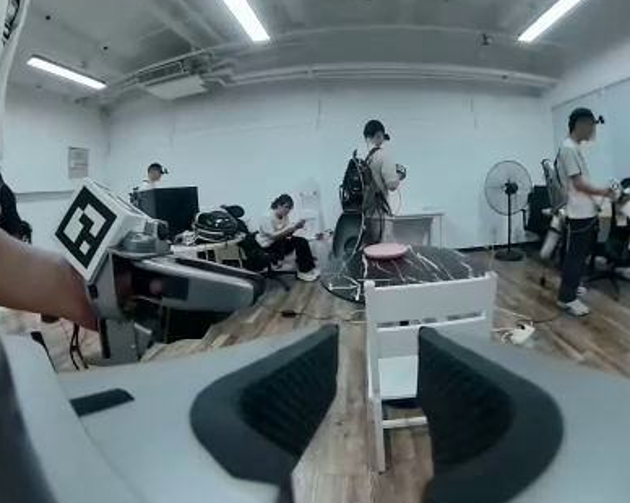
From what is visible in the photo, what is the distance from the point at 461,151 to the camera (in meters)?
2.91

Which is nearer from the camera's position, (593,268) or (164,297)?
(164,297)

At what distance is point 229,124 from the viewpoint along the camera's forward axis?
3.52 metres

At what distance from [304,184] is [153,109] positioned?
3.19 m

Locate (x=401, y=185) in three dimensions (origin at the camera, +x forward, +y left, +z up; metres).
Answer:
(3.225, -1.208, 0.920)

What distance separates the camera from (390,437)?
96.2 centimetres

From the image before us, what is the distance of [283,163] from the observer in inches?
137.22

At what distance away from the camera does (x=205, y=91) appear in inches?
137.31

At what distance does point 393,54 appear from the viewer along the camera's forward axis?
276.3 centimetres

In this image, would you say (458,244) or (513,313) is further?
(458,244)

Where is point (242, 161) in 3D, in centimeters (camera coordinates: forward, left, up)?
(360.0, 112.6, 131.8)

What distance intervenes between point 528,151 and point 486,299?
3760 mm

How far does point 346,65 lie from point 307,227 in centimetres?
218.1

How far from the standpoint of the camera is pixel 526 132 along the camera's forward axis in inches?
100.62

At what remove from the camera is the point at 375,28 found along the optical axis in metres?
1.97

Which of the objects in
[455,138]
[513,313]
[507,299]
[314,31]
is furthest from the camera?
[455,138]

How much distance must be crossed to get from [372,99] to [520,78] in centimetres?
219.2

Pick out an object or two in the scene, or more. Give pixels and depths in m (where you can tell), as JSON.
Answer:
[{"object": "chair", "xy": [427, 322]}, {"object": "table", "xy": [411, 270], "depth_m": 1.062}]
